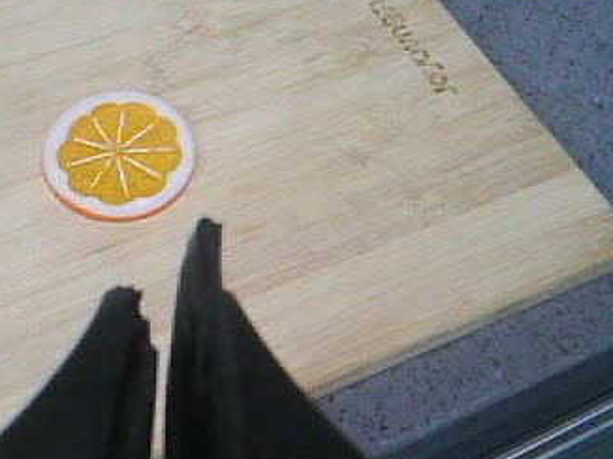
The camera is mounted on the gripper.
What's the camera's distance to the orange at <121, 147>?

That's 34.3 cm.

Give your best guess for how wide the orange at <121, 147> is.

Looks like 5.6 cm.

